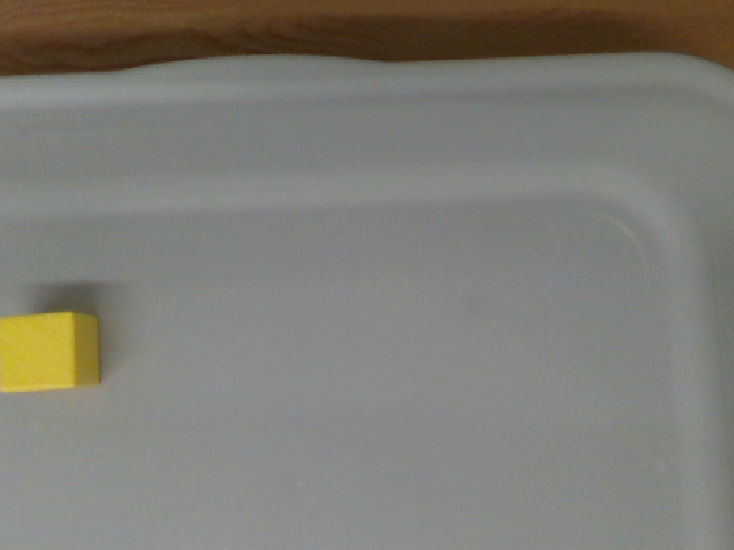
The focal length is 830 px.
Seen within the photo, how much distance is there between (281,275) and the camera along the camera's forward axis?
1.760 feet

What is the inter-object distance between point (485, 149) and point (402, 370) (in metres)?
0.148

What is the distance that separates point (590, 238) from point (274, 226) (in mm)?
204

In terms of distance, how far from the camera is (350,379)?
0.528 metres

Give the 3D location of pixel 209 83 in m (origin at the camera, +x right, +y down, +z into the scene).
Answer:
(-0.081, -0.098, 0.430)

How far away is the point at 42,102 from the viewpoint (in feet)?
1.434

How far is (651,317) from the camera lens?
0.529 meters

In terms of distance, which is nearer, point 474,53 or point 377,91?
point 377,91

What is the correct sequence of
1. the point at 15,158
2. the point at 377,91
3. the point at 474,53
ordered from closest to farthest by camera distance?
the point at 377,91 → the point at 15,158 → the point at 474,53

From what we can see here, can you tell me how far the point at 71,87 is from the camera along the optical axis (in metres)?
0.434

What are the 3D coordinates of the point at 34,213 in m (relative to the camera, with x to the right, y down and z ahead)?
(-0.213, -0.040, 0.543)

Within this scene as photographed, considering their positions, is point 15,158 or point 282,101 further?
point 15,158

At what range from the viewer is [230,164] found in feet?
1.760

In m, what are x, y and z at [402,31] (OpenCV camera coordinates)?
(0.024, -0.162, 0.558)

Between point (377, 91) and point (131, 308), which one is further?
point (131, 308)

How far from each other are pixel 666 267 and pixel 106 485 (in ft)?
1.241

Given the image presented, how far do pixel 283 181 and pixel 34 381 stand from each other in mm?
191

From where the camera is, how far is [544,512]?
1.698ft

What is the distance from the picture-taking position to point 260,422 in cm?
52.6

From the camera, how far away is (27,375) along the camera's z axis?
483mm

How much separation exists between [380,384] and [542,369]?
0.340 ft

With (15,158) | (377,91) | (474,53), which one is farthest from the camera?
(474,53)

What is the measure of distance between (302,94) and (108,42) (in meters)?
0.202
